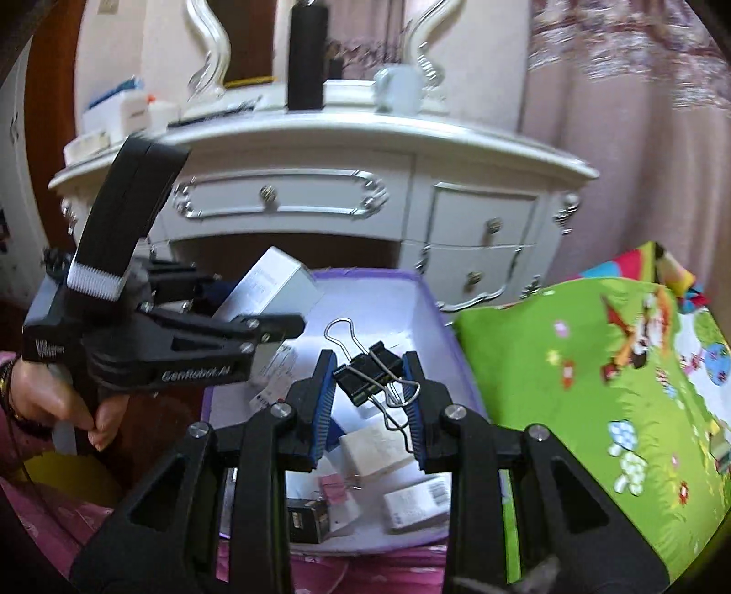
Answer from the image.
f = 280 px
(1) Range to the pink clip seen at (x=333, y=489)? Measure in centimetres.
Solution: 21.9 centimetres
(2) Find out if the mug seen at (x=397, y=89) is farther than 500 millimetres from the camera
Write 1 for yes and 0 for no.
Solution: 0
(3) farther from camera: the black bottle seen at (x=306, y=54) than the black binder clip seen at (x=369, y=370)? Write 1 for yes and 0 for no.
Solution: 1
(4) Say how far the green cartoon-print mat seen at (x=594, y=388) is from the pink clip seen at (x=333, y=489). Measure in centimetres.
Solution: 29.9 centimetres
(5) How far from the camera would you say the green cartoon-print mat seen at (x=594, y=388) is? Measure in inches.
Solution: 8.8 inches
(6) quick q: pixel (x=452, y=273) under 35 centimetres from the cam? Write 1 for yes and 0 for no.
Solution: 0
